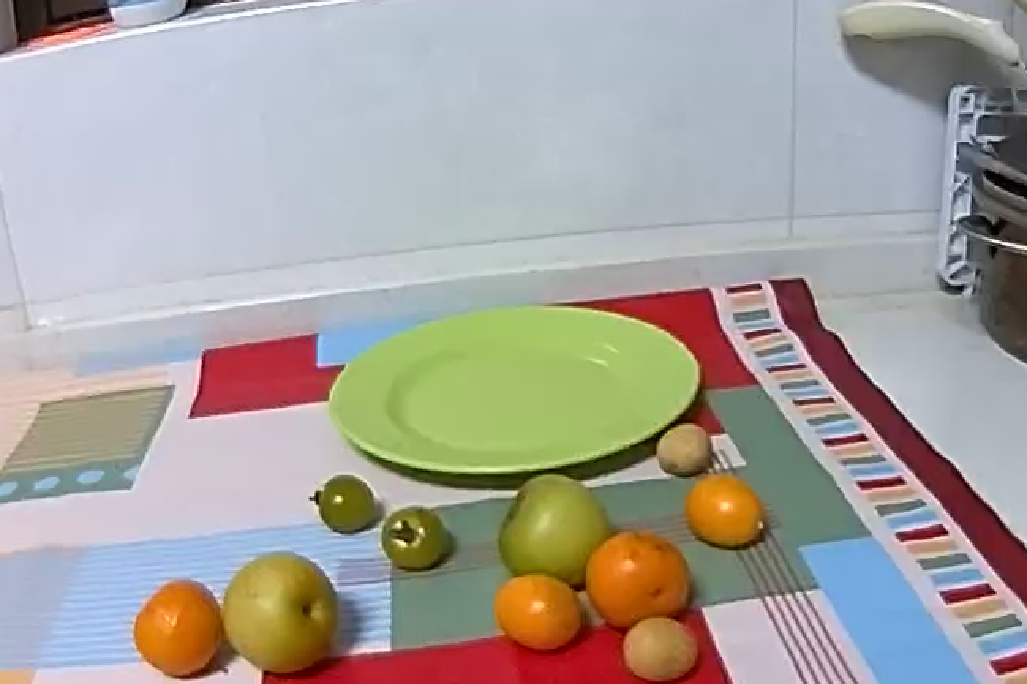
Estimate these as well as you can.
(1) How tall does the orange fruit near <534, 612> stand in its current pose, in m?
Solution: Its top is 0.025 meters up.
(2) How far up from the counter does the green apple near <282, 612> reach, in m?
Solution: It stands 0.043 meters high.
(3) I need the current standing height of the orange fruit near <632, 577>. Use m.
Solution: I'd say 0.038 meters.
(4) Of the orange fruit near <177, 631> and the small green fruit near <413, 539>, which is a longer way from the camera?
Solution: The more distant is the small green fruit.
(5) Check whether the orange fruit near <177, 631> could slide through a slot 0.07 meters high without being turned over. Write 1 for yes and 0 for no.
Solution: 1
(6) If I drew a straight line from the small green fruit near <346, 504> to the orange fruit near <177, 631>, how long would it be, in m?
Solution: The distance is about 0.121 meters.
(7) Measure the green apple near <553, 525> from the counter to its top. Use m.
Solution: I'd say 0.044 meters.
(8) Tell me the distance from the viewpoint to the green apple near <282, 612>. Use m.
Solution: 0.357 meters or so.
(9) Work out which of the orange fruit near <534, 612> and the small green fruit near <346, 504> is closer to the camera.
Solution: That would be the orange fruit.
